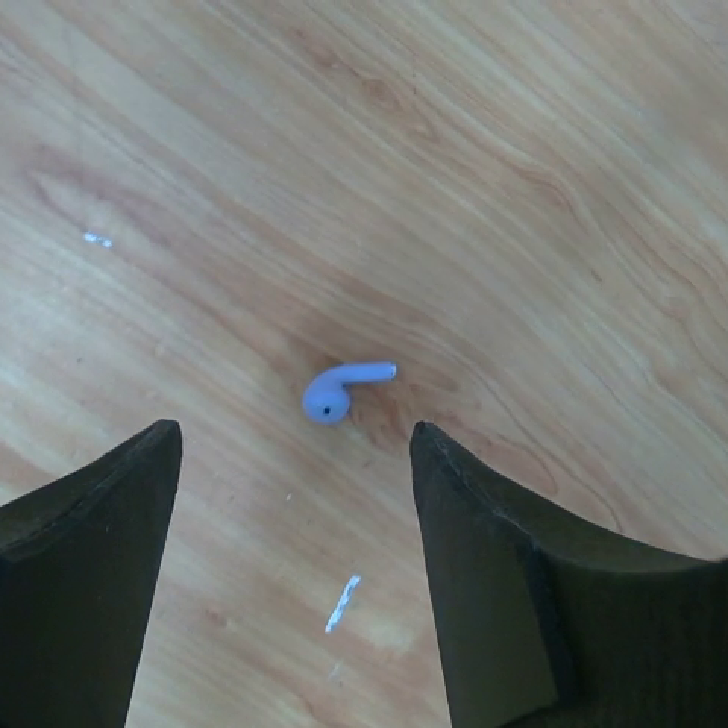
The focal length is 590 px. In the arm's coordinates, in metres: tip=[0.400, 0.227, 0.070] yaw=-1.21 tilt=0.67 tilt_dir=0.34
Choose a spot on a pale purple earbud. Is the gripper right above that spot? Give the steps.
Pale purple earbud: at (326, 401)
Spot straight below the gripper: (298, 386)
Gap right in the picture ≈ 0.009 m
Gap up in the picture ≈ -0.004 m
Picture right, in the arm's axes = (cos(yaw), sin(yaw)) = (cos(-1.21), sin(-1.21)) = (0.353, -0.936)
Picture up, in the arm's axes = (-sin(yaw), cos(yaw)) = (0.936, 0.353)
Move = gap right × picture right + gap up × picture up = 0.009 × (0.353, -0.936) + (-0.004) × (0.936, 0.353) = (-0.001, -0.010) m
Target = tip + move = (0.400, 0.227) + (-0.001, -0.010) = (0.399, 0.217) m
Distance to move = √((-0.001)² + (-0.010)²) = 0.010 m
Lined up (within 0.02 m)? 0.010 < 0.02, so yes
